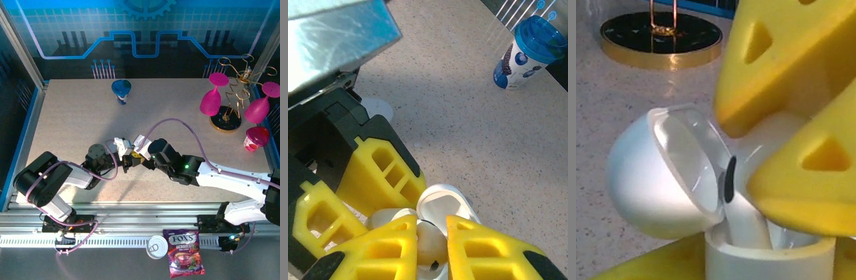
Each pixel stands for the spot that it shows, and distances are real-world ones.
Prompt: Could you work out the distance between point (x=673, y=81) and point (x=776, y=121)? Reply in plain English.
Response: Measured in 3D, the distance from point (x=673, y=81) to point (x=776, y=121) is 0.416 m.

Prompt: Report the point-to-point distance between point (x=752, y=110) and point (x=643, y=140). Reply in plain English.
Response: Point (x=752, y=110) and point (x=643, y=140) sit about 0.017 m from each other.

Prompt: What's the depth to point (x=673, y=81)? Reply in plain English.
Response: Looking through the camera, point (x=673, y=81) is about 0.474 m away.

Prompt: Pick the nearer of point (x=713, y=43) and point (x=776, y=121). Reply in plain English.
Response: Of point (x=713, y=43) and point (x=776, y=121), nearest the camera position is point (x=776, y=121).

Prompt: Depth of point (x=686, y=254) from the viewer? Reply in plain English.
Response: The depth at point (x=686, y=254) is 0.079 m.

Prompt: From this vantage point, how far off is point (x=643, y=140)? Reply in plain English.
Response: Relative to the camera, point (x=643, y=140) sits at a depth of 0.063 m.

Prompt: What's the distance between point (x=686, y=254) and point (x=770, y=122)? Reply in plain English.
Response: distance from point (x=686, y=254) to point (x=770, y=122) is roughly 0.030 m

